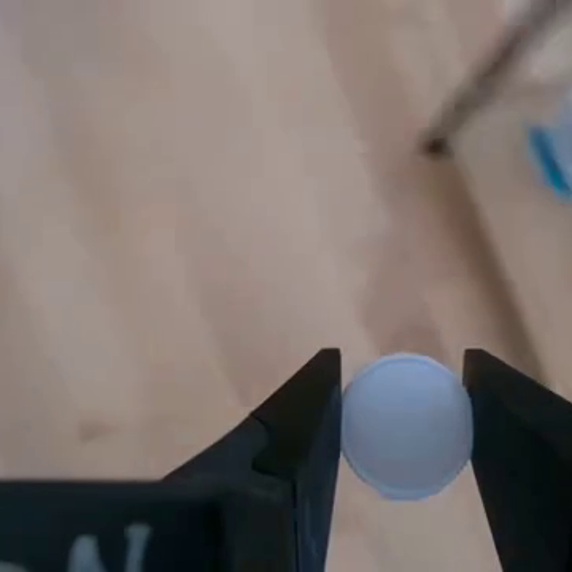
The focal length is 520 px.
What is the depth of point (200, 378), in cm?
32.8
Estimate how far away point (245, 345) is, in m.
0.335
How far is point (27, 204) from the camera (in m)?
0.323
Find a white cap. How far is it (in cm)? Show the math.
Position in the image: (407, 410)
Endpoints: (407, 355), (407, 499)
Span in the image = 499 − 355 = 144 px
Physical span ≈ 2.7 cm
Depth = focal length × physical span / span in the image = 520 × 2.7 / 144 = 9.8 cm
